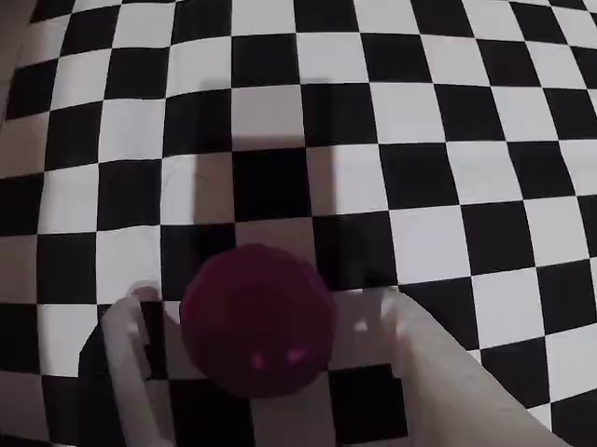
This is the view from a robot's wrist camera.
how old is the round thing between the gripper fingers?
I can't tell its age from a photo.

What's the camera depth reading for pixel (365, 179) in centimetres? Leave out the unit.
13.9

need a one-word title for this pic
Checkerboard

How far from the camera would you say the ball at pixel (256, 320) is in centimetres? Leave out the unit.
9.8

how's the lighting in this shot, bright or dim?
Fairly dim

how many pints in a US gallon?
8 pints

